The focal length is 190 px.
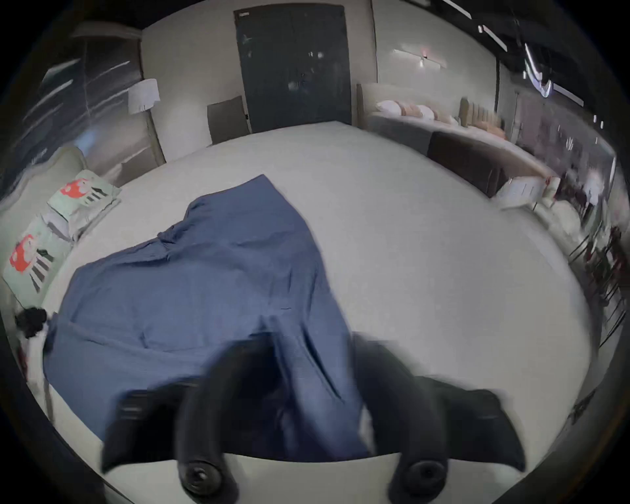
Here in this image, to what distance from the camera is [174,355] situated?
11.4 centimetres

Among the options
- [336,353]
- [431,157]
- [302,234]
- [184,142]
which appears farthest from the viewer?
[184,142]

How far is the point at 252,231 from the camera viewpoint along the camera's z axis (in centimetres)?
22.9

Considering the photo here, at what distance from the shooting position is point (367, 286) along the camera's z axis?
172mm

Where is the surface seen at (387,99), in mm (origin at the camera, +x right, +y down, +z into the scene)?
(1005, -2132, 1879)

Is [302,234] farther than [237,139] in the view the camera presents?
No

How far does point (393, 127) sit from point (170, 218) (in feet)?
7.216

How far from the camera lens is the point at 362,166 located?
0.386 m

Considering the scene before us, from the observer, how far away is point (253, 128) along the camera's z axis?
2069 millimetres

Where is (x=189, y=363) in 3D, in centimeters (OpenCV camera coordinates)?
(-10.2, 8.9, 11.2)

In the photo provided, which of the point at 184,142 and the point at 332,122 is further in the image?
the point at 184,142

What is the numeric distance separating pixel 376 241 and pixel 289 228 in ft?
0.352

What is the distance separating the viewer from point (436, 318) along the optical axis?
0.142 metres

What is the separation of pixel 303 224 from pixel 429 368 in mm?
206

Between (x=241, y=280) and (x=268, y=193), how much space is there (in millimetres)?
176

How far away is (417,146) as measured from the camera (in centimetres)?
138.3

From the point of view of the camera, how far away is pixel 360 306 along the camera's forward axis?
0.158 meters

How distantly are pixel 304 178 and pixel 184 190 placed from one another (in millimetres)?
325

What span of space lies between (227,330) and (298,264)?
94 millimetres

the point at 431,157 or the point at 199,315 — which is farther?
the point at 431,157

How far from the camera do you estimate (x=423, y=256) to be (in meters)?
0.194

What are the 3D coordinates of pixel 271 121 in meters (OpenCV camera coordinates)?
(-0.583, -1.771, 2.069)

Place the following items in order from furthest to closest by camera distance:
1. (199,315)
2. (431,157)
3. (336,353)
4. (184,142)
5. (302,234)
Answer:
1. (184,142)
2. (431,157)
3. (302,234)
4. (199,315)
5. (336,353)
